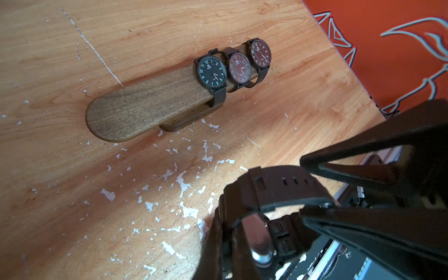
On the wrist cam picture, the long brown wooden bar stand near <145, 107> is away from where the fingers aim, vertically, by 4 centimetres up.
The long brown wooden bar stand near <145, 107> lies to the gripper's left.
The forward distance from the fingertips along the approach axis to the long brown wooden bar stand near <145, 107> is 11 centimetres.
